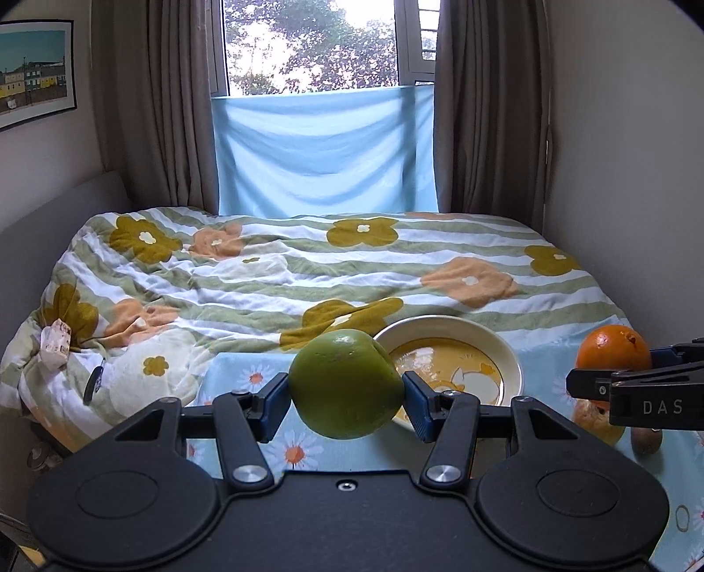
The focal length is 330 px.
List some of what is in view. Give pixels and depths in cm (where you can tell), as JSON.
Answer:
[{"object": "brown kiwi-like fruit", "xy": [647, 440]}, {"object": "daisy tablecloth", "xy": [247, 374], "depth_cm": 43.3}, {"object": "yellowish fruit", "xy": [592, 418], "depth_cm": 26.5}, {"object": "green apple", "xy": [346, 384], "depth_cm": 12.8}]

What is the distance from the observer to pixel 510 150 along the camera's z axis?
4.249ft

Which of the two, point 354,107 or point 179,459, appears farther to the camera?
point 354,107

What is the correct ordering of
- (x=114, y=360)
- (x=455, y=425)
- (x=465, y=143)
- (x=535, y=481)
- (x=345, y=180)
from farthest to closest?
(x=345, y=180)
(x=465, y=143)
(x=114, y=360)
(x=455, y=425)
(x=535, y=481)

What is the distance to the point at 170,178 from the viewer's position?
4.537 feet

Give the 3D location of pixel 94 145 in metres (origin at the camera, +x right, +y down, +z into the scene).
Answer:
(-1.301, -0.826, 1.165)

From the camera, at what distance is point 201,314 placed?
0.896 metres

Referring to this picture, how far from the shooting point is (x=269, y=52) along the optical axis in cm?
123.7

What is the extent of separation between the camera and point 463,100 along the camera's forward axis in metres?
1.213

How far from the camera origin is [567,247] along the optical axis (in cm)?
120.8

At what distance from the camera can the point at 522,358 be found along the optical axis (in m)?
0.423

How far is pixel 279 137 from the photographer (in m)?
1.463

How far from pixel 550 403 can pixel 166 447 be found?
1.405 ft

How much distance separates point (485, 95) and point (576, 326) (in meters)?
1.090

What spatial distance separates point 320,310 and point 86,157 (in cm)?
146.8

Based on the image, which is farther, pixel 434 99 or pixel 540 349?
pixel 434 99

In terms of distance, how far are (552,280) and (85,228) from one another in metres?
1.676

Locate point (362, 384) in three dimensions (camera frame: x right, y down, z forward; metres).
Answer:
(0.006, 0.031, 0.129)
